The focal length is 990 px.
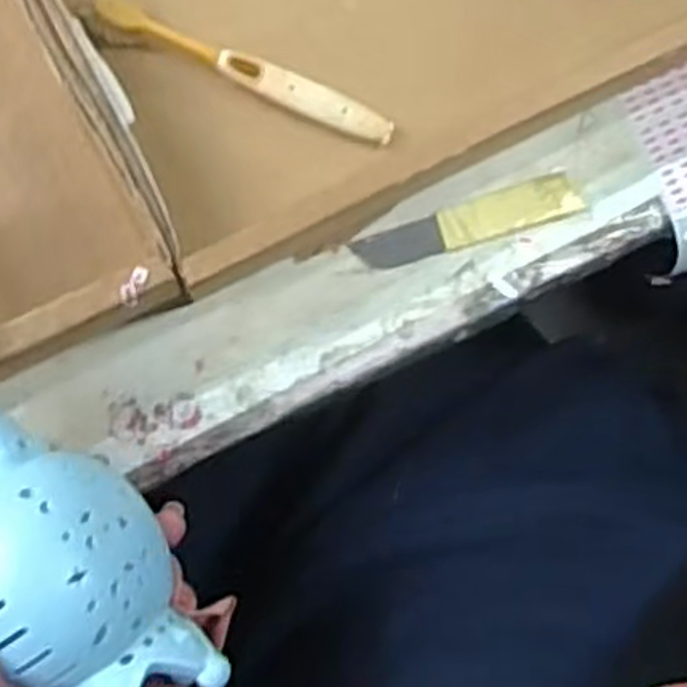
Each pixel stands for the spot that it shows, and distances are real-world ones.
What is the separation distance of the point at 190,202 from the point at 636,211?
0.204 metres

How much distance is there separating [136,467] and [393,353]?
0.398ft

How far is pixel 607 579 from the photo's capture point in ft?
1.135

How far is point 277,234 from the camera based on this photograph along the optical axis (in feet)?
1.266

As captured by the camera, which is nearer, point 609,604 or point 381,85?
point 609,604

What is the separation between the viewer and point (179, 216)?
42.4 cm

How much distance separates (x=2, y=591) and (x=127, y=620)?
0.041 m

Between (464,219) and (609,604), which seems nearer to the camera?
(609,604)

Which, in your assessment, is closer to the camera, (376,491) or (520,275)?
(520,275)

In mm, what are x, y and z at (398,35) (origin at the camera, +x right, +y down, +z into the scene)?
(25, -139, 443)

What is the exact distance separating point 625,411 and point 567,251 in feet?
0.516

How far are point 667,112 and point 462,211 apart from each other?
0.114 m

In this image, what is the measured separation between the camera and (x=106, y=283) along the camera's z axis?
1.223 ft

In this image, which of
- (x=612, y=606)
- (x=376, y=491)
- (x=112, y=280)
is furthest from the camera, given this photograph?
(x=376, y=491)

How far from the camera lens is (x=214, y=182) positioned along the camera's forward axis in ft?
1.410

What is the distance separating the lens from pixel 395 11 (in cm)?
44.3

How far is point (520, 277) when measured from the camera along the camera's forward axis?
1.475ft

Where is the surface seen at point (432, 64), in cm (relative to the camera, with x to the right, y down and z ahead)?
(4.0, -12.6, 44.2)

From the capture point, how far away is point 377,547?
0.467 m

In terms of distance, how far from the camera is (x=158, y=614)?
0.342 metres

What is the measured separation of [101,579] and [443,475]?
0.792 feet

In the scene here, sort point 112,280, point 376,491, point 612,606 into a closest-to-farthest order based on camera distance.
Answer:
1. point 612,606
2. point 112,280
3. point 376,491

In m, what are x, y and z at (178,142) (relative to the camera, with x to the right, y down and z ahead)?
(-0.071, -0.087, 0.429)
